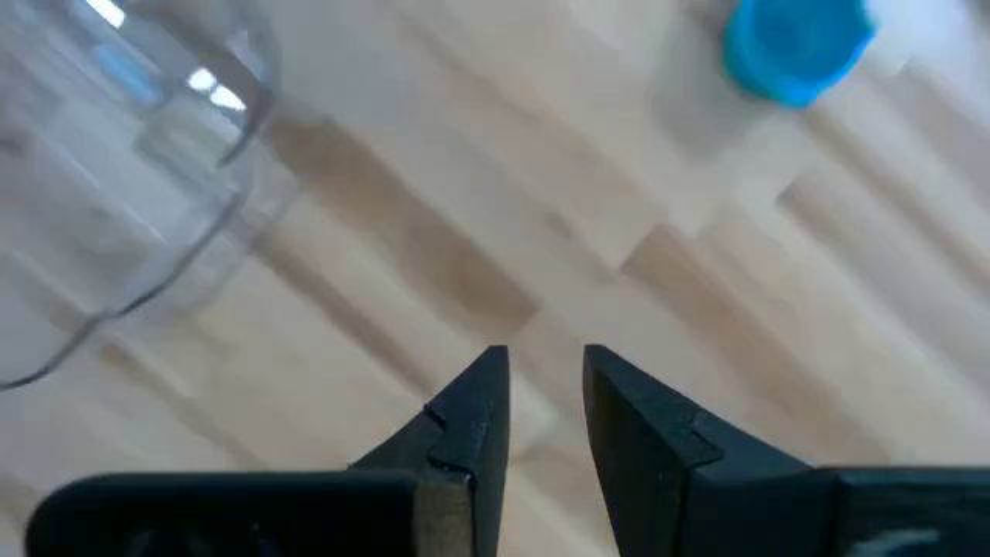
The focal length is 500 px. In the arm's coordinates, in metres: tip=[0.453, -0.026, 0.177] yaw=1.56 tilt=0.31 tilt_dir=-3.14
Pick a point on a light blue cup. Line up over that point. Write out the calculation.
Light blue cup: pixel (795, 39)
Spot straight below the gripper: (524, 295)
Gap right in the picture ≈ 0.144 m
Gap up in the picture ≈ 0.140 m
Picture right, in the arm's axes = (cos(yaw), sin(yaw)) = (cos(1.56), sin(1.56)) = (0.011, 1.000)
Picture up, in the arm's axes = (-sin(yaw), cos(yaw)) = (-1.000, 0.011)
Move = gap right * picture right + gap up * picture up = 0.144 * (0.011, 1.000) + 0.140 * (-1.000, 0.011) = (-0.138, 0.146) m
Goal = tip + move = (0.453, -0.026) + (-0.138, 0.146) = (0.315, 0.120) m
Distance to move = sqrt((-0.138)^2 + 0.146^2) = 0.201 m
Lined up already (within 0.02 m)? 0.201 >= 0.02, so no
